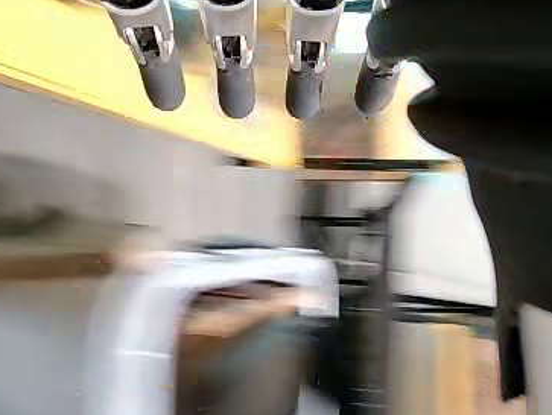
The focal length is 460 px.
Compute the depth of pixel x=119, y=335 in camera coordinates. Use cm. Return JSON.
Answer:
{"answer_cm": 31.7}
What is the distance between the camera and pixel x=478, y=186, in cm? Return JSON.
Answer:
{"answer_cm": 6.7}
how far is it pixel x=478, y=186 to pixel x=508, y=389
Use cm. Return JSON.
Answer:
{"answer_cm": 4.0}
